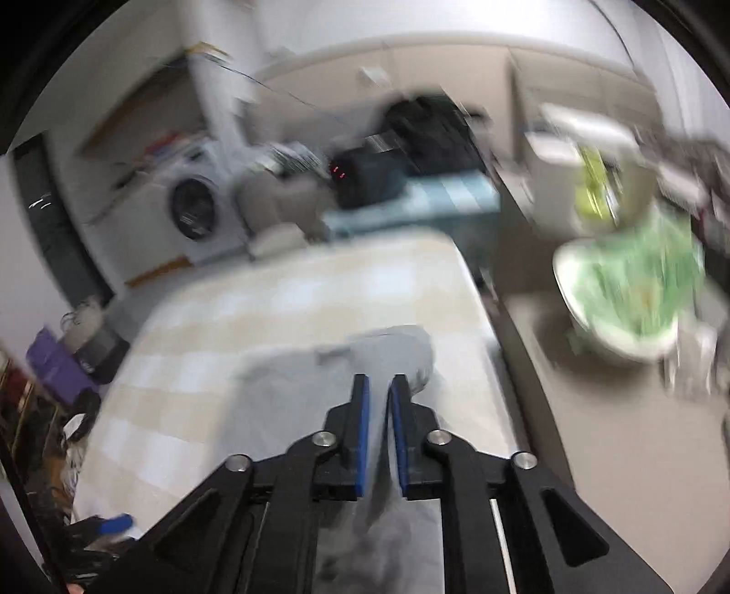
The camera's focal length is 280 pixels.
Which is the closer of the two, point x=528, y=403 or point x=315, y=288?
Point x=528, y=403.
Which is the closer of the two, point x=419, y=534 or point x=171, y=455?
Point x=419, y=534.
Which is the closer of the two, point x=430, y=511 or point x=175, y=267?
Point x=430, y=511.
Taking depth into account, what's the distance between point x=175, y=267 and point x=169, y=221, in millimetres?
Roughly 478 mm.
Give me the depth of point x=169, y=221. (in millimetres)
Roughly 1661 mm.
I'm wondering how far point x=171, y=455 is from point x=528, y=403. (in millimetres)
Roughly 409 mm.
